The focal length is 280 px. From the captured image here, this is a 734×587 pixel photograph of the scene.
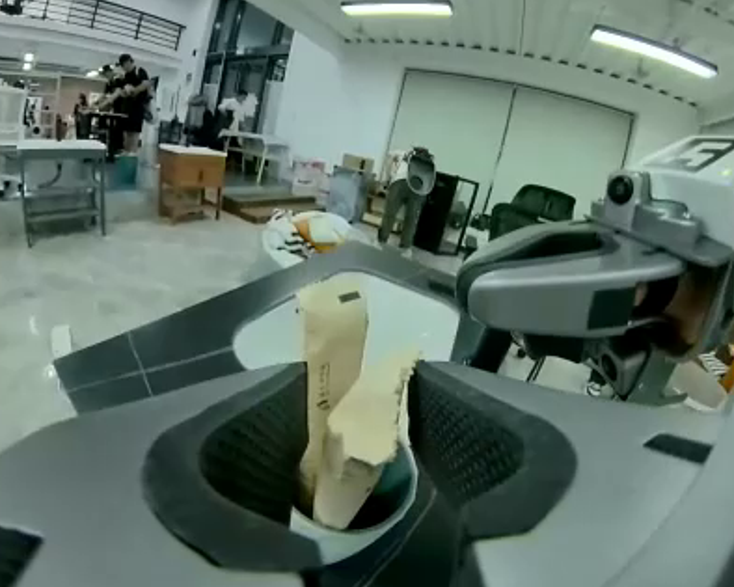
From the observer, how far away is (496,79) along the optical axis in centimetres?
321.8

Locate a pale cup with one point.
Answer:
(394, 487)

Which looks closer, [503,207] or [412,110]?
[503,207]

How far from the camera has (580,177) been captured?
338.0 cm

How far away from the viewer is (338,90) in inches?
161.75

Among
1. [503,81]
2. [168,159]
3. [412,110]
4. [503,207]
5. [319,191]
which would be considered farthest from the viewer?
[319,191]

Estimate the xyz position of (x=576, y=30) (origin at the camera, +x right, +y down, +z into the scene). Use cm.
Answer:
(234.0, -266.9, 178.0)

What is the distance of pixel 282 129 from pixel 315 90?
101.8 centimetres

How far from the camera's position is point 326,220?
7.557 ft

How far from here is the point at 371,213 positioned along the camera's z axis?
4603mm

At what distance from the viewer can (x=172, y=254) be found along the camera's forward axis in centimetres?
207.0

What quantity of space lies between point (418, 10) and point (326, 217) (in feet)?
7.414

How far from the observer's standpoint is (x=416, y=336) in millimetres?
545

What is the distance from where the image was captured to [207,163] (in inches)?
97.58

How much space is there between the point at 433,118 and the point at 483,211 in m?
1.729

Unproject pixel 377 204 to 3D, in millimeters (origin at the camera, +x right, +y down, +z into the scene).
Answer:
(178, -1502, 4588)

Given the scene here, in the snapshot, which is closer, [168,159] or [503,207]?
[503,207]

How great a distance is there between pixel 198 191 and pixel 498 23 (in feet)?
13.644
